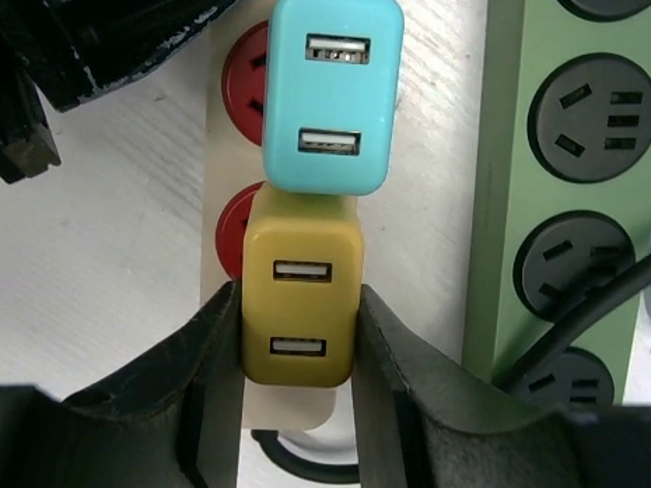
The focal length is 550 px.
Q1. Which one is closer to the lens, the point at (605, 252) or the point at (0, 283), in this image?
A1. the point at (605, 252)

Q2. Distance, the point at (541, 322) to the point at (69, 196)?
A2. approx. 16.2 cm

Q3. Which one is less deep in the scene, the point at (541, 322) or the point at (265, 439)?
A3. the point at (541, 322)

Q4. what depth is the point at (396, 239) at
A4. approx. 19.6 cm

